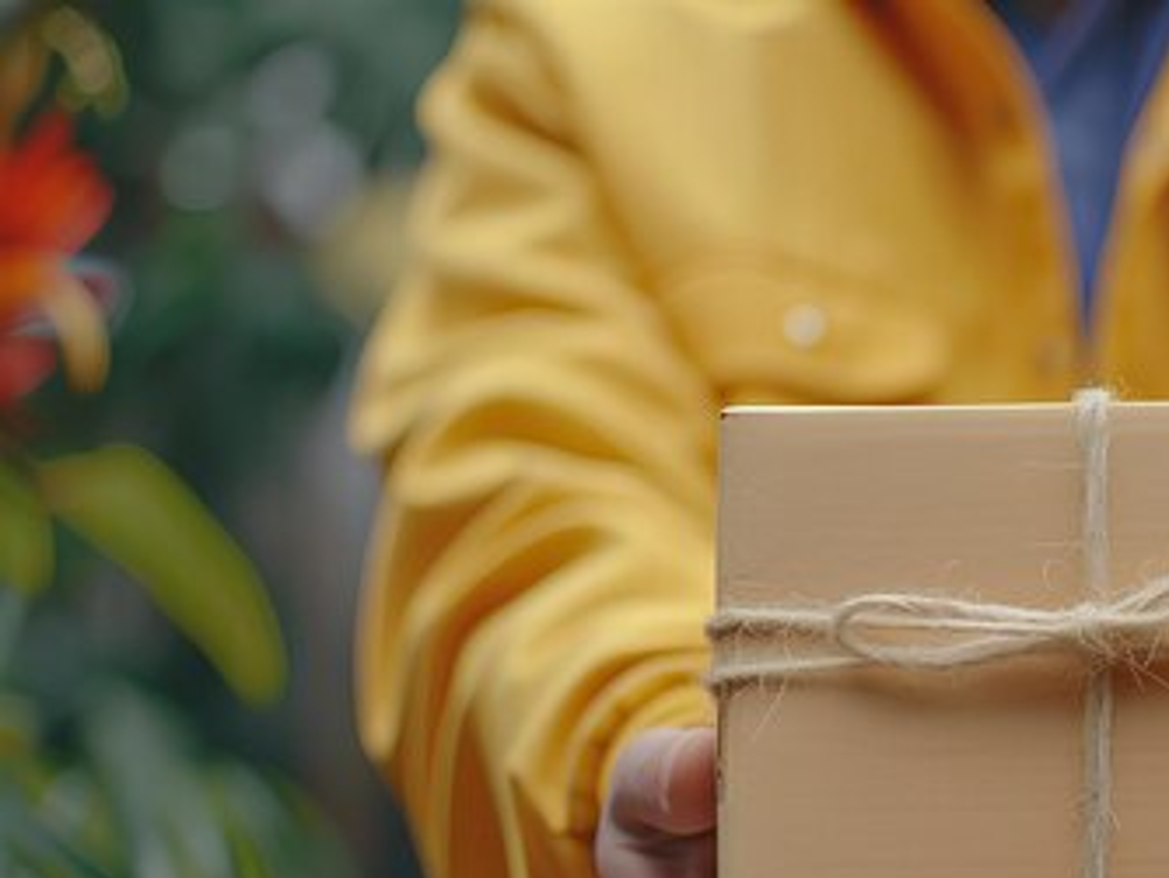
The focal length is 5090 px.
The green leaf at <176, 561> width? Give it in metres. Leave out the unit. 0.04
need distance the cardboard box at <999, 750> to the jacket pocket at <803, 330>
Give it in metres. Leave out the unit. 0.33
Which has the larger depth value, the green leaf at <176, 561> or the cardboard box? green leaf
